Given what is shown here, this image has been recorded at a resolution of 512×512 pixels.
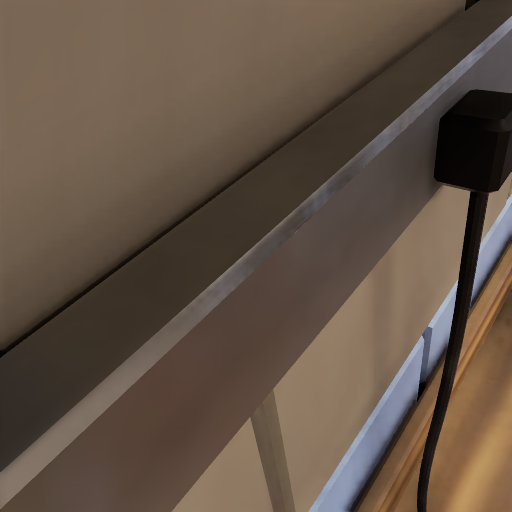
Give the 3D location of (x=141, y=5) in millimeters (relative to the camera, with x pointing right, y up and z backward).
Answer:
(-24, 53, -103)

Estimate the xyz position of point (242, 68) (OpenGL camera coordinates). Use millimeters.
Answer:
(-4, 51, -133)

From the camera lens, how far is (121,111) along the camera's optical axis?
107mm

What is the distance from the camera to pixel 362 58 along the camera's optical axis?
183mm

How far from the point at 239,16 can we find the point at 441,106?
8.8 centimetres

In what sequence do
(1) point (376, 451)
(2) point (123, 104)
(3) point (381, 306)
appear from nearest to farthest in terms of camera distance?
(2) point (123, 104)
(3) point (381, 306)
(1) point (376, 451)

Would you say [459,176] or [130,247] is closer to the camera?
[130,247]

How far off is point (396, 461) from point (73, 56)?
39.3 cm

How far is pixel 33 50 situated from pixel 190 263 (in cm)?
5.2

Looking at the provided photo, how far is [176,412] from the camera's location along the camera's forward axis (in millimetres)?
105

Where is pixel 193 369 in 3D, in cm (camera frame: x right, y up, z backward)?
(-1.3, -2.4, -10.5)

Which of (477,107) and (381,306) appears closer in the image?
(477,107)

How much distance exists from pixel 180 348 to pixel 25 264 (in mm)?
36

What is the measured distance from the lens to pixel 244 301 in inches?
4.44

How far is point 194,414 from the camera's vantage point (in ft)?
0.36

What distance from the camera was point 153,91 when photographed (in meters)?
0.11

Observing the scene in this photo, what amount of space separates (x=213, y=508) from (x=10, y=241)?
0.493 ft

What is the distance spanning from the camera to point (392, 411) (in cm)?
39.7

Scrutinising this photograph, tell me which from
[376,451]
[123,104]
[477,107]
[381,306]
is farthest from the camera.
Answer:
[376,451]

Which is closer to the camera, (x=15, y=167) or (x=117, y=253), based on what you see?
(x=15, y=167)

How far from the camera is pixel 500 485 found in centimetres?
43.7

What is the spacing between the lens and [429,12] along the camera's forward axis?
21.8 centimetres

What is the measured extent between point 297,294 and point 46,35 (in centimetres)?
8.3
